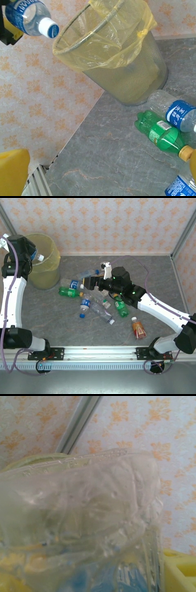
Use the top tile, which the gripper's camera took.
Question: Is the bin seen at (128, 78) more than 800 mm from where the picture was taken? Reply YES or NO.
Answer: NO

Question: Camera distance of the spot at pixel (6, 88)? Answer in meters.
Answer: Approximately 0.561 m.

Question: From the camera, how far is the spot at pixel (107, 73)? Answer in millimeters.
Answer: Estimated at 412 mm.

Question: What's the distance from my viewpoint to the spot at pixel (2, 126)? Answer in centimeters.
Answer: The spot at pixel (2, 126) sits about 58.2 cm away.

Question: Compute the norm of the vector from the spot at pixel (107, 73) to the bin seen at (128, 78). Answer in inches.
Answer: Around 2.3 in.

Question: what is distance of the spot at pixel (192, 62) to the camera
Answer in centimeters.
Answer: 46.4 cm, roughly.

